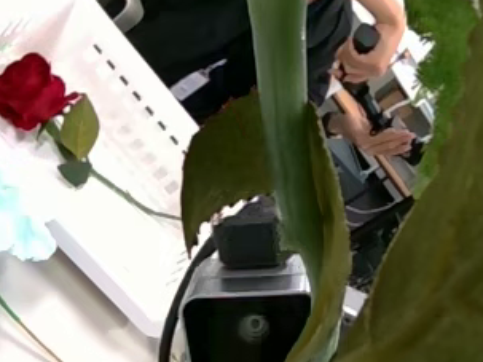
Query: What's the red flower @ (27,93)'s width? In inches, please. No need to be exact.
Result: 3 inches
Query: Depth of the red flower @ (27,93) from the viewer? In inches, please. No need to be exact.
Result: 25 inches
